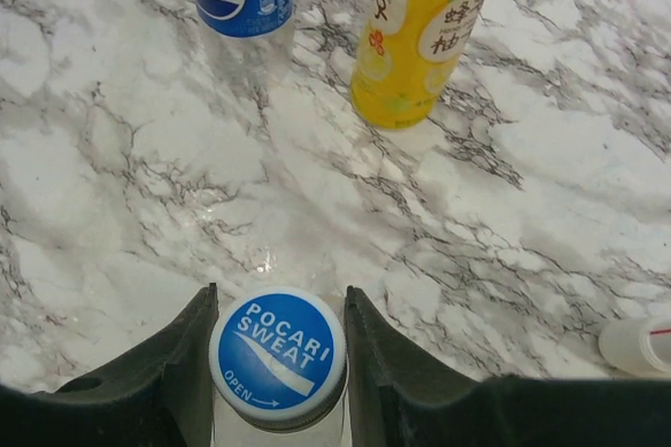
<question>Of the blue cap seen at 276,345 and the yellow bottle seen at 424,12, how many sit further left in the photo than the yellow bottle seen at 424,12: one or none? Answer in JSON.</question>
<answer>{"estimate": "one"}</answer>
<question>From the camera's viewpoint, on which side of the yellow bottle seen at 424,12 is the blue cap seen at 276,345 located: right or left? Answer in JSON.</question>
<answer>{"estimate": "left"}</answer>
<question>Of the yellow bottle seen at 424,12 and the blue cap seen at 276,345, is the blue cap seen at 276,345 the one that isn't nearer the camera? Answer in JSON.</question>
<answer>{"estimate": "no"}</answer>
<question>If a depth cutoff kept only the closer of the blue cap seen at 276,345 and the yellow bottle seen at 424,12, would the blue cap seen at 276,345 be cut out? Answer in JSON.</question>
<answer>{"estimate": "no"}</answer>
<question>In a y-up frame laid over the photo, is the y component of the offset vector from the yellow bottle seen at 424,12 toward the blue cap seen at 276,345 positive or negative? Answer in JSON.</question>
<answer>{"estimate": "negative"}</answer>
